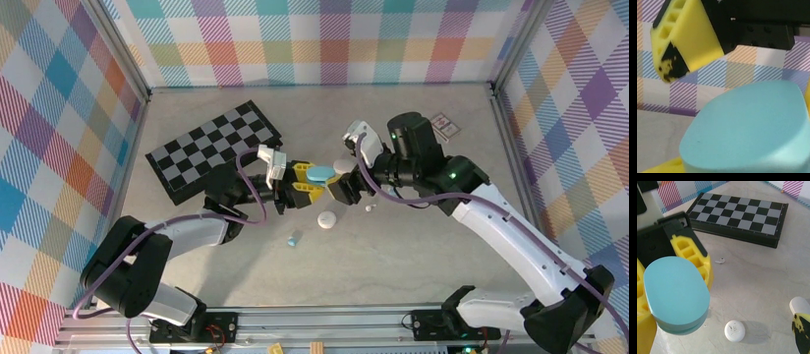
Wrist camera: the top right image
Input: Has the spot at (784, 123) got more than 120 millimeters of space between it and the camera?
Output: no
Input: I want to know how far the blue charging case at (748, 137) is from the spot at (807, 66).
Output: 681 millimeters
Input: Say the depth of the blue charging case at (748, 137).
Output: 63 millimeters
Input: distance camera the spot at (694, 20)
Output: 155 millimeters
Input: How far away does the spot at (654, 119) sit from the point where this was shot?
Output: 669 millimeters
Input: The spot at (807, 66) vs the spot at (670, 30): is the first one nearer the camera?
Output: no
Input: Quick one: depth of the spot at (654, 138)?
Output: 583 millimeters
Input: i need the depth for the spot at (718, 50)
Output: 182 millimeters
